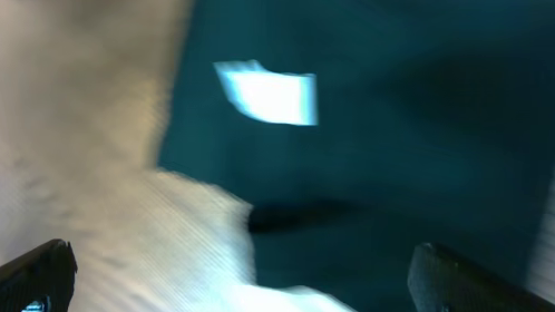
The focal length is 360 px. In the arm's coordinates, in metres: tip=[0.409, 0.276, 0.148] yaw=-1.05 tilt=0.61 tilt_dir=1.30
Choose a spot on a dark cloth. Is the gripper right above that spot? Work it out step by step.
Dark cloth: pixel (441, 61)
Going straight down, the gripper lands at: (348, 180)
Gap right in the image: about 0.052 m
Gap up in the image: about 0.073 m
Image right, in the arm's axes = (cos(yaw), sin(yaw)) = (cos(-1.05), sin(-1.05)) = (0.498, -0.867)
Image up, in the arm's axes = (-sin(yaw), cos(yaw)) = (0.867, 0.498)
Move = gap right * image right + gap up * image up = 0.052 * (0.498, -0.867) + 0.073 * (0.867, 0.498) = (0.089, -0.009) m
Goal = tip + move = (0.409, 0.276) + (0.089, -0.009) = (0.498, 0.267) m
Length of the move = sqrt(0.089^2 + (-0.009)^2) = 0.089 m
Lined up (within 0.02 m)? 0.089 >= 0.02, so no
